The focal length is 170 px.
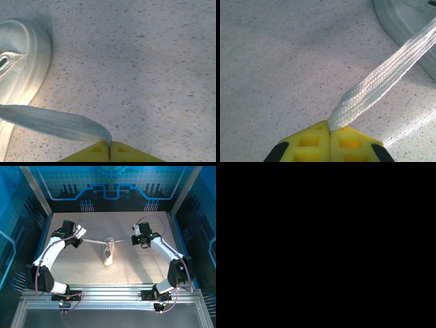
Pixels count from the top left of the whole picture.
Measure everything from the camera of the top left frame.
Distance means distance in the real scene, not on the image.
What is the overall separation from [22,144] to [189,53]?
10.37 inches

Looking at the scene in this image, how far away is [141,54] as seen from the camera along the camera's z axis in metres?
0.233

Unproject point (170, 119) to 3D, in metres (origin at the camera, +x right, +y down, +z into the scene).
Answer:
(0.079, 0.048, 0.210)

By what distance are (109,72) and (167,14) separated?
116mm

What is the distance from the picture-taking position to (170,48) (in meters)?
0.229

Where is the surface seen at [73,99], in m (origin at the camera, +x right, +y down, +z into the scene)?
(-0.048, 0.026, 0.236)

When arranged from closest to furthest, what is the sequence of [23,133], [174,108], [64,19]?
[174,108], [23,133], [64,19]

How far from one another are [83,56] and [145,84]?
0.317ft

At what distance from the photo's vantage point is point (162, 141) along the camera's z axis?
20.7 cm

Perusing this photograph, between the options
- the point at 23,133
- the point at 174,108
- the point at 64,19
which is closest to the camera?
the point at 174,108

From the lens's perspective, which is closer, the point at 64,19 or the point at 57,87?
the point at 57,87

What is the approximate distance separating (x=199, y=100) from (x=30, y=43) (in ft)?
0.738

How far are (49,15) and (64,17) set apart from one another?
0.081ft

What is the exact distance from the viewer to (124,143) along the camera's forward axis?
213 millimetres

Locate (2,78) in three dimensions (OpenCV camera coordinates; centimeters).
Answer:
(-12.6, -0.3, 20.0)

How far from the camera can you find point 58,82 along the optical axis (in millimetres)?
245

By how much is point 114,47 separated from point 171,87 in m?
0.095

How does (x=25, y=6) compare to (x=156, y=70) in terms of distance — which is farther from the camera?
(x=25, y=6)

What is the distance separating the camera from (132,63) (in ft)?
0.764

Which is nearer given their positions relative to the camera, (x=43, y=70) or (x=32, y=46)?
(x=32, y=46)

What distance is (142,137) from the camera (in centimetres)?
21.1

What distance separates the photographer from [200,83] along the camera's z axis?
0.213m

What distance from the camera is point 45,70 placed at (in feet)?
0.800
